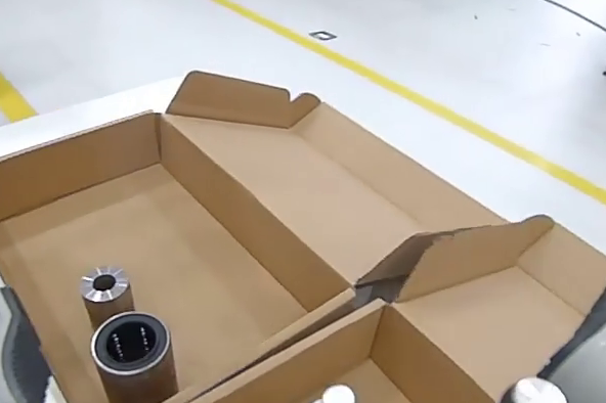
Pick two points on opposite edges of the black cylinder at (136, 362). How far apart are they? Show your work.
True size ~ 4.7 cm
Edge pixels: (100, 376), (172, 350)
Size in the image = sqrt((172 - 100)**2 + (376 - 350)**2) = 77 px
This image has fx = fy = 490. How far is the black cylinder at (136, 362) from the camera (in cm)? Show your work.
Depth = focal length * true size / size in the image = 490 * 4.7 / 77 = 29.9 cm
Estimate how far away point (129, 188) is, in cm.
53.6
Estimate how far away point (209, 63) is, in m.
2.095
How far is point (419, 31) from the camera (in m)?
2.522
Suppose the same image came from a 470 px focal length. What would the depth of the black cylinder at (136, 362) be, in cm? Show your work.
Depth = focal length * true size / size in the image = 470 * 4.7 / 77 = 28.7 cm
